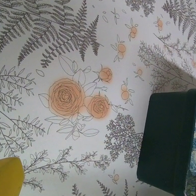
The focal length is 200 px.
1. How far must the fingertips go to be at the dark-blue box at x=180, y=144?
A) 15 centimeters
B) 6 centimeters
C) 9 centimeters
A) 15 centimeters
